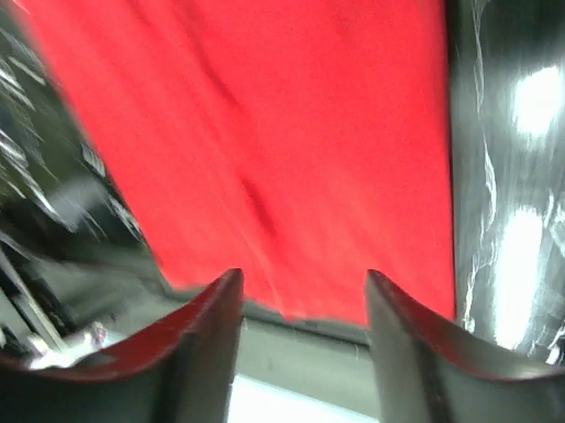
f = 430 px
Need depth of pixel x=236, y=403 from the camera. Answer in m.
0.56m
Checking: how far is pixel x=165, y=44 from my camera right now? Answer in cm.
22cm
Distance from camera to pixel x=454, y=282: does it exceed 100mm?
yes
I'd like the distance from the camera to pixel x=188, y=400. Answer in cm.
8cm
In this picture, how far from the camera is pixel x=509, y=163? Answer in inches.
7in
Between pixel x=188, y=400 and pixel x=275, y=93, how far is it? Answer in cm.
16cm
